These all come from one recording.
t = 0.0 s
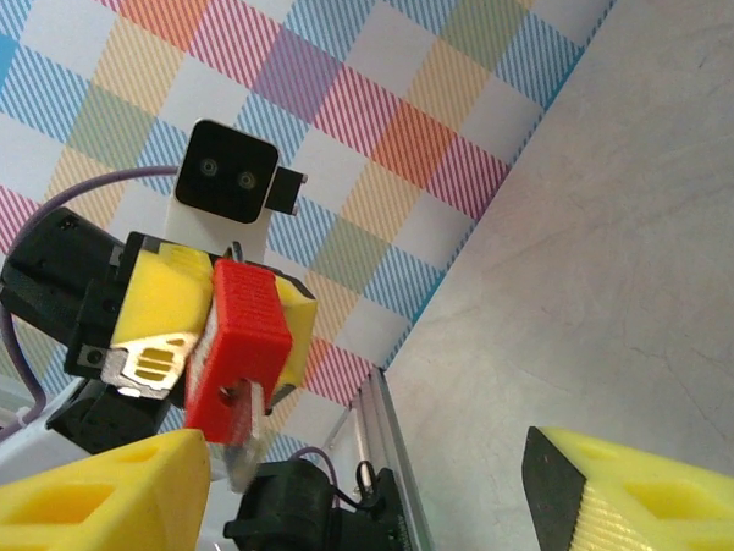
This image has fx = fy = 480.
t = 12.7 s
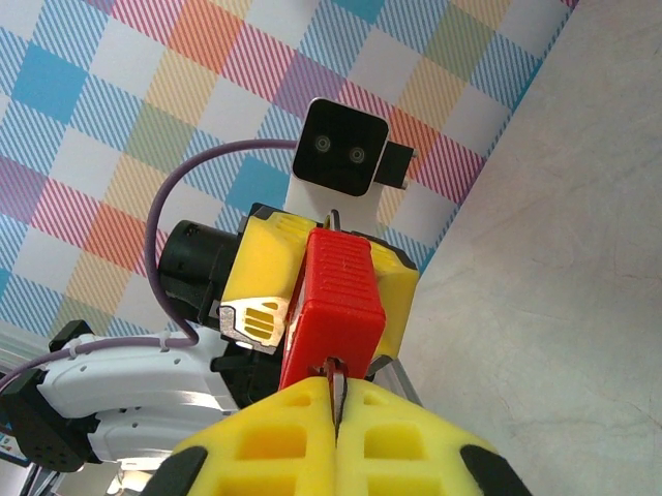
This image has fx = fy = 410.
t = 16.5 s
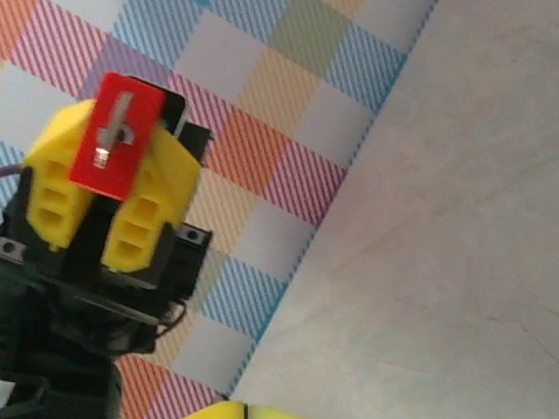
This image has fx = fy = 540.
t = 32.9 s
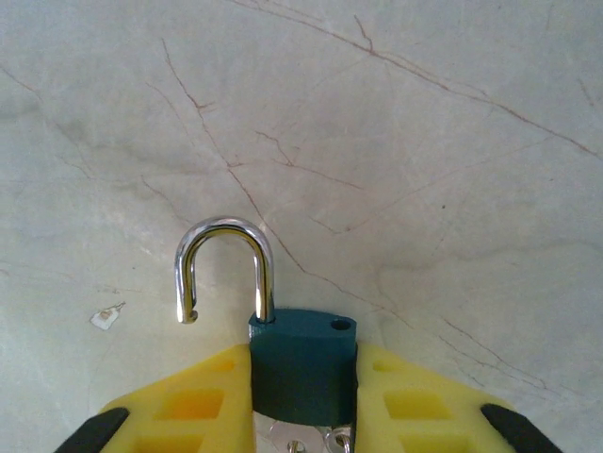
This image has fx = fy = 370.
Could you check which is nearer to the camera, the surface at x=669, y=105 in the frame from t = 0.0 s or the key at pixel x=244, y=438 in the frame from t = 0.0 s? key at pixel x=244, y=438 in the frame from t = 0.0 s
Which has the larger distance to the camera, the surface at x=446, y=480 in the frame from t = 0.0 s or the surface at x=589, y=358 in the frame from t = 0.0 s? surface at x=446, y=480 in the frame from t = 0.0 s
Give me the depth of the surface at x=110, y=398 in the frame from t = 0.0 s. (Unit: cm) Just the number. 28.7
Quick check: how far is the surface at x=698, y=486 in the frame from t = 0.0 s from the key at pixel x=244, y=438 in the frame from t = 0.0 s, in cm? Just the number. 9.2
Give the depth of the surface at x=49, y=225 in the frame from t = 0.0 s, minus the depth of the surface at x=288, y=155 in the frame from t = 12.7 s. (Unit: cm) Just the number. -39.6
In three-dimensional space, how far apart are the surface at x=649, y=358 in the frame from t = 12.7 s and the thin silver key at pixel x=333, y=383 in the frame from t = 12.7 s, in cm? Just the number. 28.3
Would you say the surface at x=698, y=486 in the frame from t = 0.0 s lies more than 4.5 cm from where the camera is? Yes.
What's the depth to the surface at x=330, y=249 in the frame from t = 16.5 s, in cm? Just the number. 62.7
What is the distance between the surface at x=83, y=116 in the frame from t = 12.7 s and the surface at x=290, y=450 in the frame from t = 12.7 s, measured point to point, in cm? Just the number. 70.1
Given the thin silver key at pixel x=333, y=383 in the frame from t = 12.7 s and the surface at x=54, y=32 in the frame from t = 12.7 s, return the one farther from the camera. surface at x=54, y=32 in the frame from t = 12.7 s
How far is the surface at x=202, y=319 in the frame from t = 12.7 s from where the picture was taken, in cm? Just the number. 20.3
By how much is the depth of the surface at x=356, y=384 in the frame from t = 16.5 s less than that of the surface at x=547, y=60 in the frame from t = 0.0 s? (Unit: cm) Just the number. 17.8
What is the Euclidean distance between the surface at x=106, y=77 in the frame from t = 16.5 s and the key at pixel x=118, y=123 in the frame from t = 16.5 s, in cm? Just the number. 1.6
